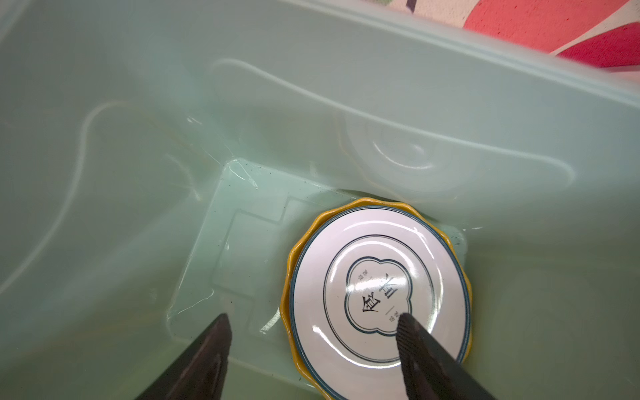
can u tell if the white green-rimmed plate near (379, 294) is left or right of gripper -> Easy: right.
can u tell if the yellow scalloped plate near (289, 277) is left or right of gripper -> Easy: left.
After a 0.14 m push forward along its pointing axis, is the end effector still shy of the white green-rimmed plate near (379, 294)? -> No.
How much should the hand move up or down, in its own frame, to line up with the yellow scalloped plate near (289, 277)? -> Go 85 mm down.
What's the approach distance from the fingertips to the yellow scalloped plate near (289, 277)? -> Around 109 mm forward.
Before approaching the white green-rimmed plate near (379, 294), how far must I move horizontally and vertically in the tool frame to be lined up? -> Shift 69 mm right and 104 mm down.
